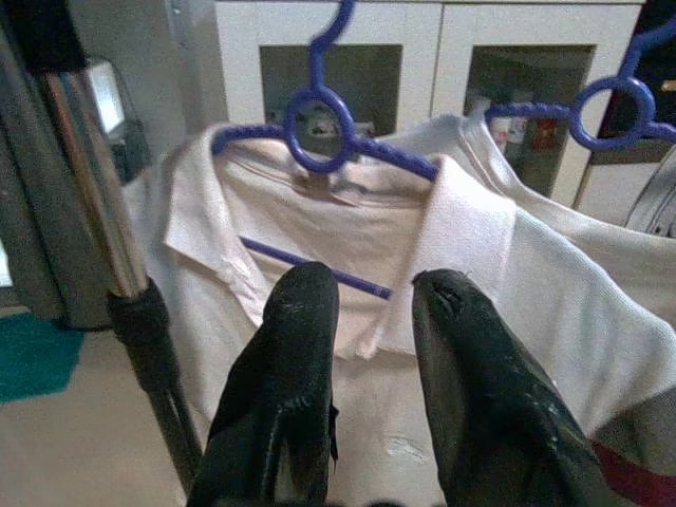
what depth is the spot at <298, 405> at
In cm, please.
I'd say 6.2 centimeters.
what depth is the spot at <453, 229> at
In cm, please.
I'd say 21.9 centimeters.
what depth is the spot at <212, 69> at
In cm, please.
I'd say 68.3 centimeters.
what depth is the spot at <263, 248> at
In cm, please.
I'd say 25.8 centimeters.
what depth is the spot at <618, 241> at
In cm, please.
I'd say 24.4 centimeters.
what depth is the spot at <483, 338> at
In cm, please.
I'd say 6.9 centimeters.
